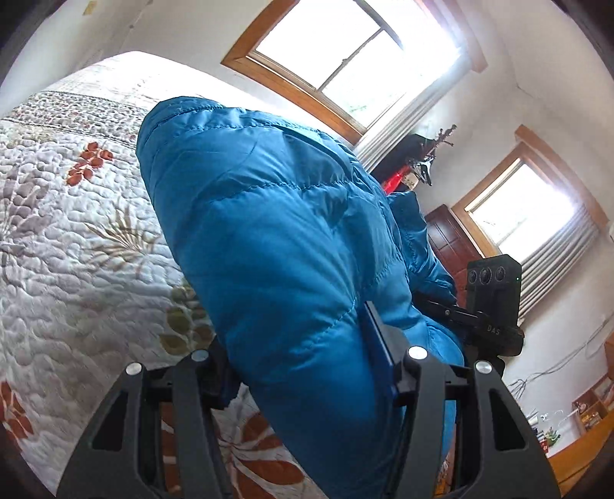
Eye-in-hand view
the camera and the coat stand near (430, 154) less than 400 centimeters apart? Reply YES or NO.
YES

nearer the camera? the spot at (146, 293) or the blue quilted puffer jacket near (276, 238)
the blue quilted puffer jacket near (276, 238)

As seen in the photo, which lies farther from the camera: the spot at (195, 281) or the spot at (425, 108)?
the spot at (425, 108)

What's the depth of the spot at (307, 308) in this frame?
8.4 centimeters

How much farther than the spot at (344, 412) is the spot at (117, 213) from the camera?
11.5 centimeters

Give me the depth of the spot at (182, 352).
16.0 centimeters

